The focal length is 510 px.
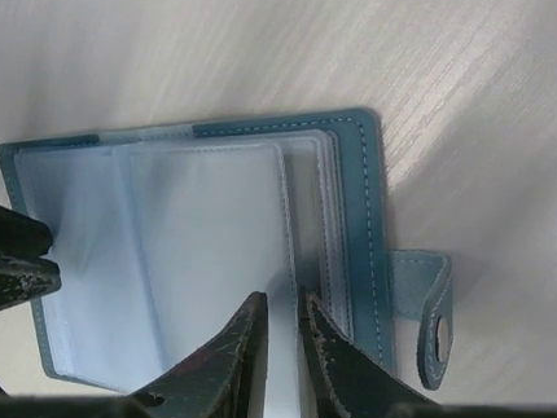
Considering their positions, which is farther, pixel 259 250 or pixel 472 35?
pixel 259 250

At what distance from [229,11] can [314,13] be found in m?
0.026

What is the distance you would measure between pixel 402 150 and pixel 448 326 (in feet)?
0.168

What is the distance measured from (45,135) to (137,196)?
1.99 inches

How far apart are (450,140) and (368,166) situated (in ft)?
0.073

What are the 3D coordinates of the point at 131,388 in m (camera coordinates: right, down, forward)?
(-0.060, 0.074, 0.205)

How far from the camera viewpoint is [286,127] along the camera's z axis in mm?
148

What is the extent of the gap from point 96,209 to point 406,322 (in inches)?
4.63

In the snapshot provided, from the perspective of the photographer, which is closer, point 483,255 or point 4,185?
point 483,255

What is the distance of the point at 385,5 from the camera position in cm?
12.8

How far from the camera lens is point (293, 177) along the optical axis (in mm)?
150

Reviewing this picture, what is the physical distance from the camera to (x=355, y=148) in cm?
13.9

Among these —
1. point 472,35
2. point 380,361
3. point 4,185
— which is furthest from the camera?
point 4,185

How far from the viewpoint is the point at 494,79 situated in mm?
121

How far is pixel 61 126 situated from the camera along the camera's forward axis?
0.192 meters

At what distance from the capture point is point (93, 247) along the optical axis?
194 millimetres

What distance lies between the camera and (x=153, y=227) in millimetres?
178

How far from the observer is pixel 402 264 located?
142 mm

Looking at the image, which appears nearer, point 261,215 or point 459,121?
point 459,121

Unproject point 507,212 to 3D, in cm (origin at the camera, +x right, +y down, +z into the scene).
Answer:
(5.8, 0.1, 12.7)

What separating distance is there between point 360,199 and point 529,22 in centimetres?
5.9

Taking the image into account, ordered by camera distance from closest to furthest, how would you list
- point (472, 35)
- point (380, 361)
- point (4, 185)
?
point (472, 35) < point (380, 361) < point (4, 185)

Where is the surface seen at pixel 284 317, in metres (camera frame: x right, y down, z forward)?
(0.002, 0.035, 0.162)
